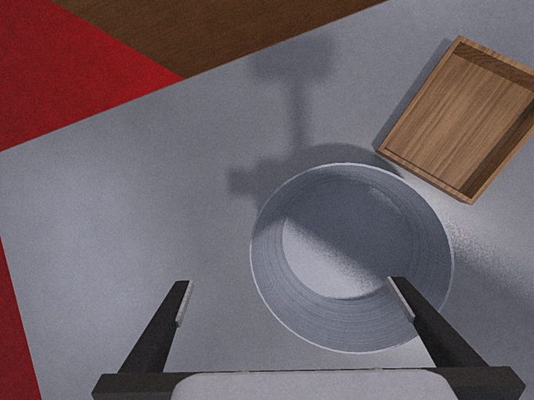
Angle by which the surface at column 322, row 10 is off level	90°
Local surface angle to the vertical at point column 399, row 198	18°
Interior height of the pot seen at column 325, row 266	5 cm
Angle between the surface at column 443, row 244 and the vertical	6°
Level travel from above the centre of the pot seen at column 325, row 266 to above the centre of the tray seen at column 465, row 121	12 cm
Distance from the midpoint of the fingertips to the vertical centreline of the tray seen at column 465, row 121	13 cm
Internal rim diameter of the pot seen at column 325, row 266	13 cm
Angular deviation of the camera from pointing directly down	17°
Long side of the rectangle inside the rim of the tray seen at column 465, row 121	8 cm
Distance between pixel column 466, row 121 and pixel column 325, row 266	16 cm
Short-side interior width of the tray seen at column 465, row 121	7 cm
